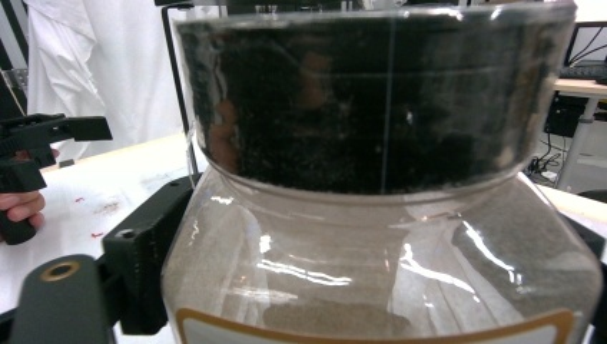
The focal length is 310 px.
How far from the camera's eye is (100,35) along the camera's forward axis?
146.5 centimetres

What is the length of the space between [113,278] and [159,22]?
1894 mm

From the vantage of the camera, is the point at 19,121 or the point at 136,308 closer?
the point at 136,308

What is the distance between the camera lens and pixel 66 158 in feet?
4.727

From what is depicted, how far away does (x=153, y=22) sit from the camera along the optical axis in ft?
5.294

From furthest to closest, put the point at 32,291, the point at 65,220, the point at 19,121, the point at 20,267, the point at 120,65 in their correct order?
the point at 120,65 > the point at 65,220 > the point at 19,121 > the point at 20,267 > the point at 32,291

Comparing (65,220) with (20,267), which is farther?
(65,220)

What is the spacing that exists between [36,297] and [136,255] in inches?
0.74

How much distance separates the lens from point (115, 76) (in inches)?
60.75

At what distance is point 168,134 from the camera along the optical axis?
5.820 ft

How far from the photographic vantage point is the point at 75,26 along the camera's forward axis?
136.3 centimetres

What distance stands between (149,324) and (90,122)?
30.0 centimetres

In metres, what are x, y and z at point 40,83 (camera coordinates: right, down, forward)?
(-1.132, -0.378, 1.333)

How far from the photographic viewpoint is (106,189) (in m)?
0.396

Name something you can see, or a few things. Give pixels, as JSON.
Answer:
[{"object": "jar", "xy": [387, 251]}]

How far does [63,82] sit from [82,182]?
1277mm

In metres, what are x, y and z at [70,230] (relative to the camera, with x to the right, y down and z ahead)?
(-0.241, 0.061, 0.320)

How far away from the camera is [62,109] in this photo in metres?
1.398
